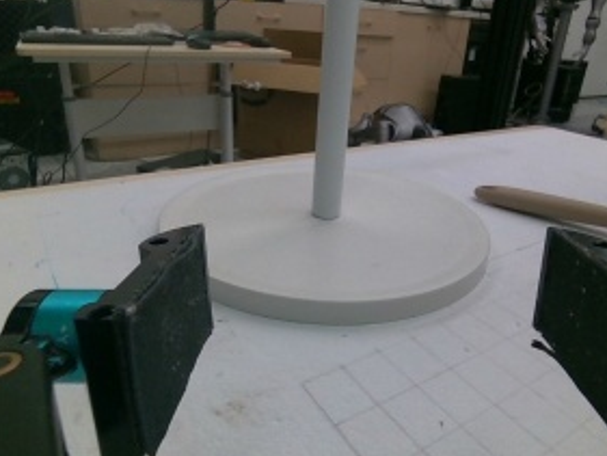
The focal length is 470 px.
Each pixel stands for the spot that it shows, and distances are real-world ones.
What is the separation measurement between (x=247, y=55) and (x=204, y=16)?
567mm

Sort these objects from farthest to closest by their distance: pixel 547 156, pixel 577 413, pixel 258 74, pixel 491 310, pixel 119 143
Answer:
pixel 119 143, pixel 258 74, pixel 547 156, pixel 491 310, pixel 577 413

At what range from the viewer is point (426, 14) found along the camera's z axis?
10.211 feet

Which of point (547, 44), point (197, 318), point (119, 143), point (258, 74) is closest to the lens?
point (197, 318)

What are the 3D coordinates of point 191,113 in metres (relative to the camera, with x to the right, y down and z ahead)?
(-0.461, -0.473, 1.968)

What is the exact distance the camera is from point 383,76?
10.092ft

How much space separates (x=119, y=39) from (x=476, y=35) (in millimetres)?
2791

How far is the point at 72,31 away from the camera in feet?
5.058

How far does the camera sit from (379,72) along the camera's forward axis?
119.71 inches

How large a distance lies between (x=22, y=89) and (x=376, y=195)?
2.477 m

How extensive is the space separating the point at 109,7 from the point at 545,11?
112.58 inches

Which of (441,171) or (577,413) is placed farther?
(441,171)

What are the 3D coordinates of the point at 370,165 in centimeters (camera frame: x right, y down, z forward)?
(6.6, -6.1, 45.5)

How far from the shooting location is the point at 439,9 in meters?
3.193

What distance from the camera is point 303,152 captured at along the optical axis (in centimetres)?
247.0

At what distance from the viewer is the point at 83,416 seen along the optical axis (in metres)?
0.170

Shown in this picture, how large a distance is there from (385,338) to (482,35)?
3.762 meters

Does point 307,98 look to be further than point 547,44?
No

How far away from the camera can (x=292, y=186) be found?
0.357 m

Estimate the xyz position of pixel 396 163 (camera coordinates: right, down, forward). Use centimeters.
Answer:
(9.3, -6.4, 46.3)

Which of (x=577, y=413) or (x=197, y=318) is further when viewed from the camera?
(x=577, y=413)

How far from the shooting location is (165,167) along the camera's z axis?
2.336 m

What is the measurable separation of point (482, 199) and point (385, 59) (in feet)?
9.508
